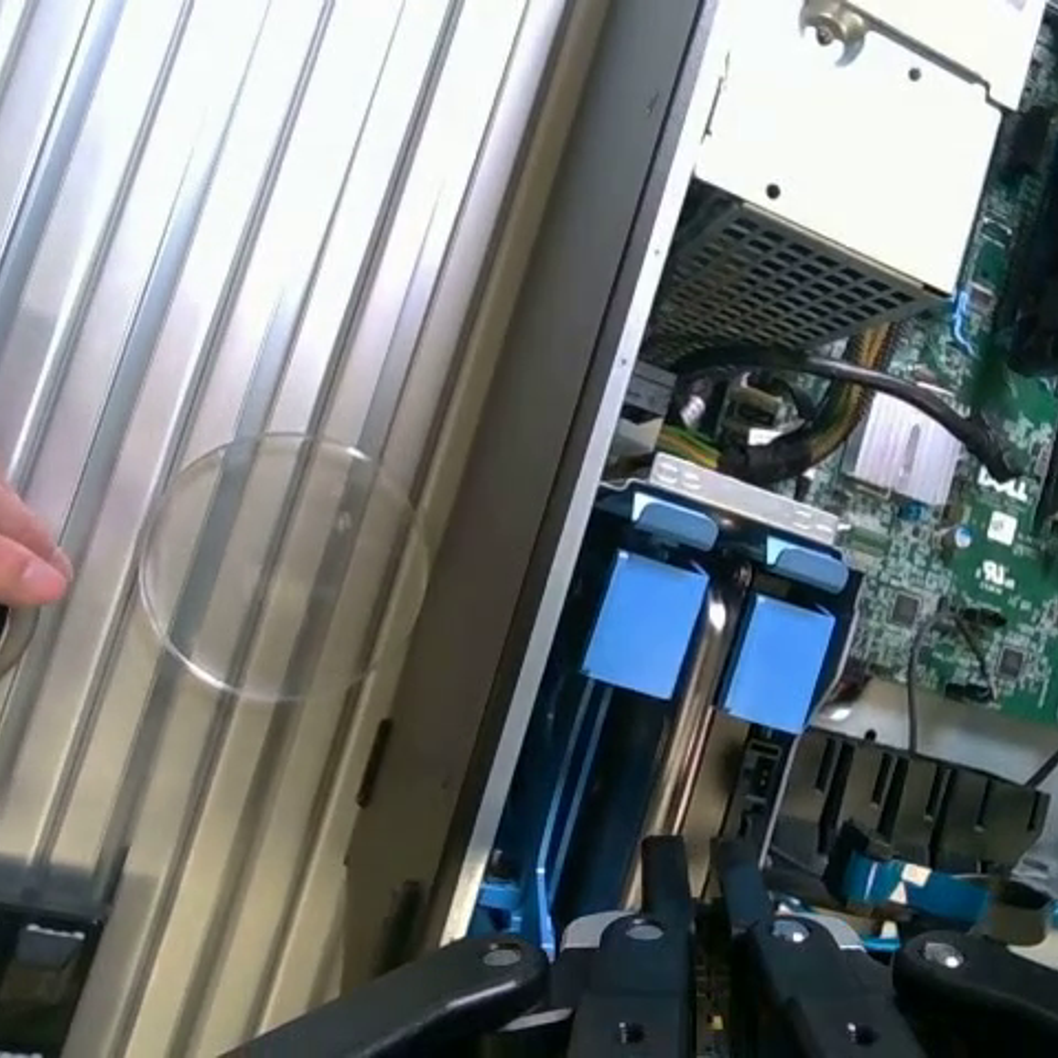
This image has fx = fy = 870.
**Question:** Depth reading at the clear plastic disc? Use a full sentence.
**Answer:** The z-distance from the camera to the clear plastic disc is 307 millimeters.

